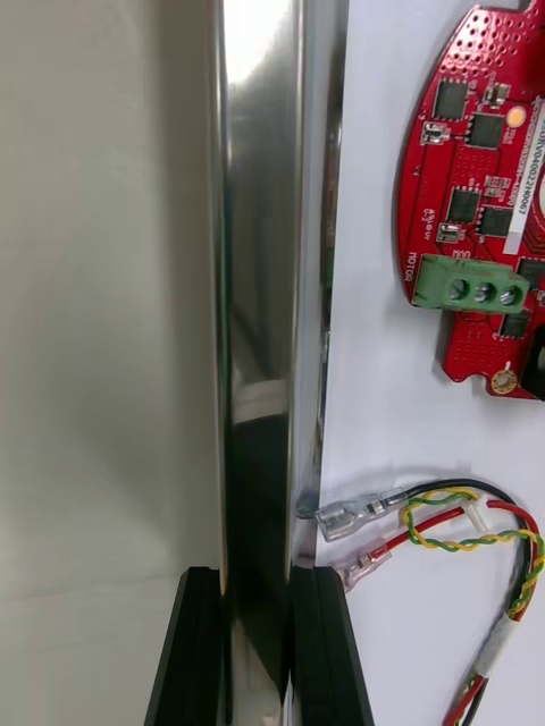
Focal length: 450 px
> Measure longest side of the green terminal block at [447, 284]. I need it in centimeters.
2.7 centimeters
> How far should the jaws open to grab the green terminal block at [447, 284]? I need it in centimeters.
1.3 centimeters
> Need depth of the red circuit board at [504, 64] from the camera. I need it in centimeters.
9.9 centimeters
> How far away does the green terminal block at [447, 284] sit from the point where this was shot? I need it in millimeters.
108 millimeters
